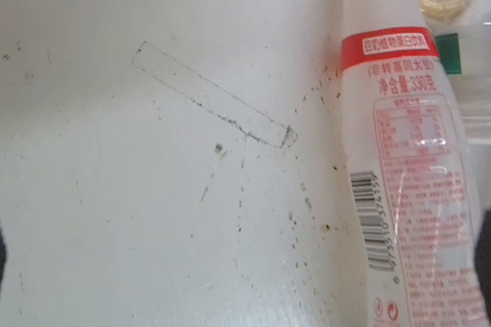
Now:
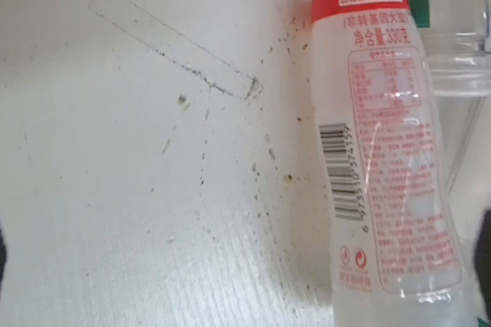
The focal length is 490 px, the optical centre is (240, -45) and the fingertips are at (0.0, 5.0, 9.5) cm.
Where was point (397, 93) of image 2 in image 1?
[423, 141]
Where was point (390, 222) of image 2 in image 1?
[421, 274]
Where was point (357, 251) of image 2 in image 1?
[389, 303]
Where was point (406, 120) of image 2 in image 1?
[433, 168]
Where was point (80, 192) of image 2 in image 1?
[125, 235]
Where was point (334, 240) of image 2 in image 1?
[369, 292]
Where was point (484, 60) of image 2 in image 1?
out of view
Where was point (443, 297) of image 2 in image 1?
out of view
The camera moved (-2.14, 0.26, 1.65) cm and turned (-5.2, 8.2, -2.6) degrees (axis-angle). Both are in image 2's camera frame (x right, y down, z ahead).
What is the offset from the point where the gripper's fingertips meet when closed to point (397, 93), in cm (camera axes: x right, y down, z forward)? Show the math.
Same point in image 1: (423, 141)
Lens distortion: small
Corrected for the turn = (423, 141) rotated by (5.2, -8.2, 2.6) degrees = (336, 91)
Shift in x = 336 - 397 = -61 px
Pixels from centre = 336 - 240 = 96 px
Depth = (focal length * move right - pixels from centre * move ahead) / shift = (490 * (-2.14) - 96 * 1.65) / (-61) = (-1048.6 - 158.4) / (-61) = -1207 / (-61) = 19.8 cm
Right of the camera ≈ 6.4 cm
Down from the camera ≈ 5.3 cm
Offset = (right, down, depth) - fingertips = (6.4, 5.3, 19.8) - (0.0, 5.0, 9.5) = (6.4, 0.3, 10.3) cm
Would the fingertips close on that exact spot? no
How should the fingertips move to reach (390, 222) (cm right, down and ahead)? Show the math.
Same point in image 1: (421, 274)
Lens distortion: small
Corrected for the turn = (421, 274) rotated by (5.2, -8.2, 2.6) degrees = (326, 209)
Shift in x = 326 - 390 = -64 px
Pixels from centre = 326 - 240 = 86 px
Depth = (focal length * move right - pixels from centre * move ahead) / shift = (490 * (-2.14) - 86 * 1.65) / (-64) = (-1048.6 - 141.9) / (-64) = -1190.5 / (-64) = 18.6 cm
Right of the camera ≈ 5.7 cm
Down from the camera ≈ 9.5 cm
Offset = (right, down, depth) - fingertips = (5.7, 9.5, 18.6) - (0.0, 5.0, 9.5) = (5.7, 4.5, 9.1) cm
Would the fingertips close on that exact spot? no
